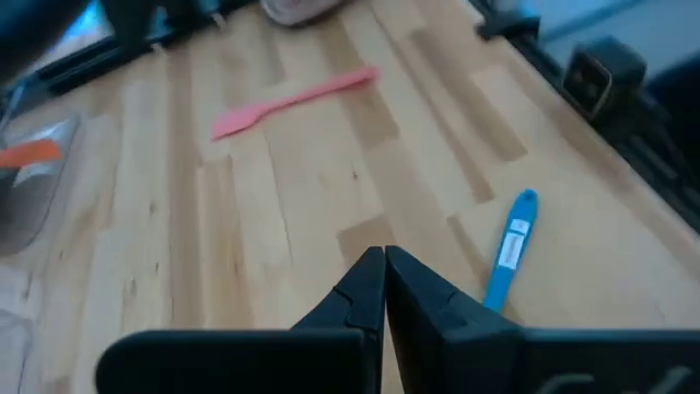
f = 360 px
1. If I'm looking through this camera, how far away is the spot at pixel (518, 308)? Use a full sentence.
Measured from the camera, the spot at pixel (518, 308) is 24.0 cm away.
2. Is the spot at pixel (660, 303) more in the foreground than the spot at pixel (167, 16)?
yep
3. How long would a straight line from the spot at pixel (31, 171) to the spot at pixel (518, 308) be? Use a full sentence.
In the real scene, the spot at pixel (31, 171) and the spot at pixel (518, 308) are separated by 61.1 cm, point to point.
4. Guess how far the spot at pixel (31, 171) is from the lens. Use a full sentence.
The spot at pixel (31, 171) has a depth from the camera of 47.8 cm.
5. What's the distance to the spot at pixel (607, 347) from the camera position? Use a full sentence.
The spot at pixel (607, 347) lies at roughly 3.5 cm from the camera.
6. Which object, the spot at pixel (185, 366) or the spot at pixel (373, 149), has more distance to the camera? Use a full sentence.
Out of the spot at pixel (185, 366) and the spot at pixel (373, 149), the one further from the camera is the spot at pixel (373, 149).
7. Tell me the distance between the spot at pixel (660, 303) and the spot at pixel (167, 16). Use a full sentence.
As the crow flies, the spot at pixel (660, 303) to the spot at pixel (167, 16) is 68.0 cm.
